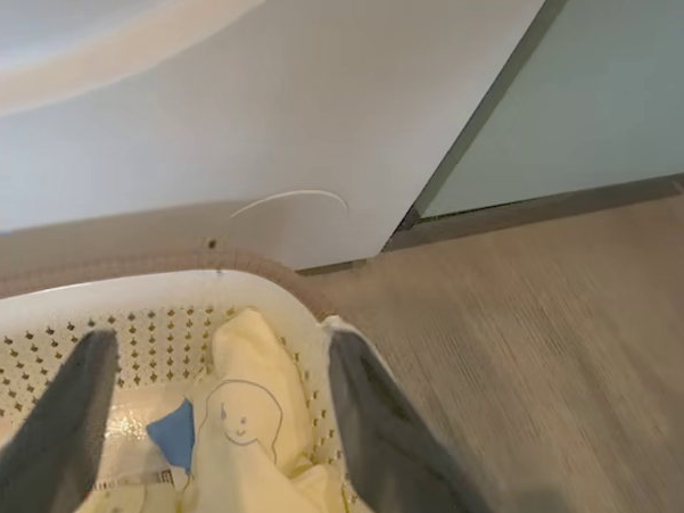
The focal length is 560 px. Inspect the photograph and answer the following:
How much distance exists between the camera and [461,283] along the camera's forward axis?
0.53 meters

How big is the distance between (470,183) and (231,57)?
0.23 meters

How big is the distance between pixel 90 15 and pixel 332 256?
0.28 metres

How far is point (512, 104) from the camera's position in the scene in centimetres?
35.9

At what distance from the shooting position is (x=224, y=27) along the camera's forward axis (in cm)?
22.7

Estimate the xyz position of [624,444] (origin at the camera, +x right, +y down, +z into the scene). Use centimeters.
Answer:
(22.6, 15.4, 49.8)

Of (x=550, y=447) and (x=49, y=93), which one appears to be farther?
(x=550, y=447)

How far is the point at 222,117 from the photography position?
0.27 m

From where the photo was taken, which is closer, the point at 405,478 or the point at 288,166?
the point at 405,478

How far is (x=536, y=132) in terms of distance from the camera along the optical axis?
399mm

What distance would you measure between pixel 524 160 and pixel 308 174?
0.561ft

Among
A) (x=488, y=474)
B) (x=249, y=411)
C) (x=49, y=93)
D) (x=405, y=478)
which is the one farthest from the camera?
(x=488, y=474)

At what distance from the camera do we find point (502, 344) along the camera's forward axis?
511 mm

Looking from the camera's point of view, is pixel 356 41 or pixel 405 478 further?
pixel 356 41

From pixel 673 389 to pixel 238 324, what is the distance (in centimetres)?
41.7

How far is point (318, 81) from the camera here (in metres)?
0.28

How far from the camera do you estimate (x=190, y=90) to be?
249 millimetres

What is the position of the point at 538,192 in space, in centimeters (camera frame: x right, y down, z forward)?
(15.5, -5.1, 49.1)

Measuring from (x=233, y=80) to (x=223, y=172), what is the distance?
6.7 centimetres

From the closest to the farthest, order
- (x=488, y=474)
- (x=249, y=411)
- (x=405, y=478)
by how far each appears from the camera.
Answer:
(x=405, y=478) < (x=249, y=411) < (x=488, y=474)

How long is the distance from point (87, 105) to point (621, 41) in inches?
11.48

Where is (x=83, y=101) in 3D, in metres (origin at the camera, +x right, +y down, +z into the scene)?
(-0.112, -0.068, 0.230)

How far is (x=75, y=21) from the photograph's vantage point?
0.695 ft
